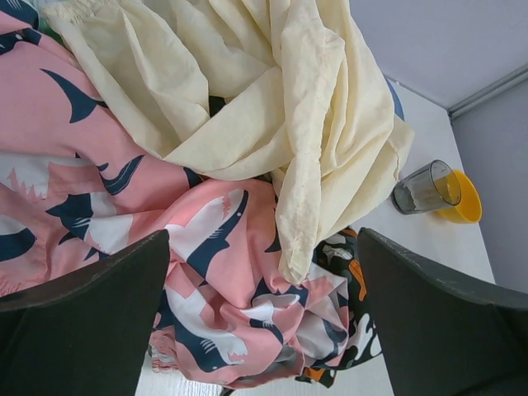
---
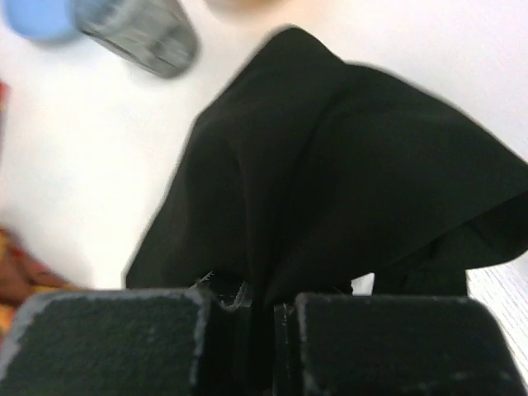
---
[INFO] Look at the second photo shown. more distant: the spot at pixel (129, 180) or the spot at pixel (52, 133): The spot at pixel (52, 133)
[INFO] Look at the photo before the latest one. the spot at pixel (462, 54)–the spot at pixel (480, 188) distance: 34.8 cm
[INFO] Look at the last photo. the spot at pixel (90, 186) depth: 35.2 cm
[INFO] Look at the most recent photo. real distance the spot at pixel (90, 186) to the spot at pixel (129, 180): 5.4 cm
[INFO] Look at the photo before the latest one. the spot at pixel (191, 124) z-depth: 20.6 cm
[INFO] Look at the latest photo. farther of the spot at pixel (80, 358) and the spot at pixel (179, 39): The spot at pixel (179, 39)
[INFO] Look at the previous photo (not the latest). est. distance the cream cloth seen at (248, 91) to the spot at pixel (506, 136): 85.9 cm
